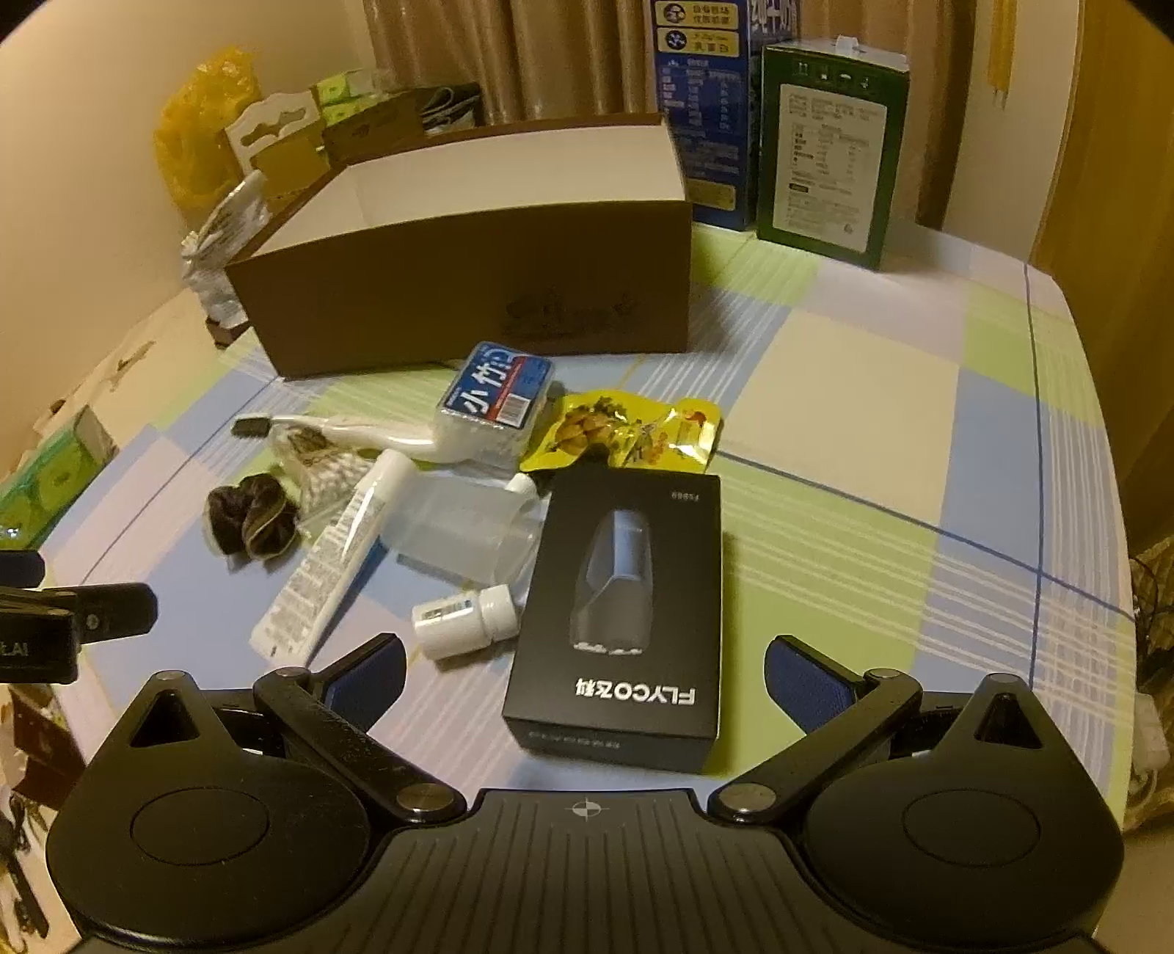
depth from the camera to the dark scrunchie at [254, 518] Roughly 26.9 centimeters
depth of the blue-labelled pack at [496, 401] Roughly 30.1 centimeters
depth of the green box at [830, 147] Roughly 35.3 centimeters
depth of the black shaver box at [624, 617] Roughly 20.6 centimeters
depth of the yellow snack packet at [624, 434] Roughly 30.3 centimeters
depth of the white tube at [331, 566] Roughly 26.6 centimeters
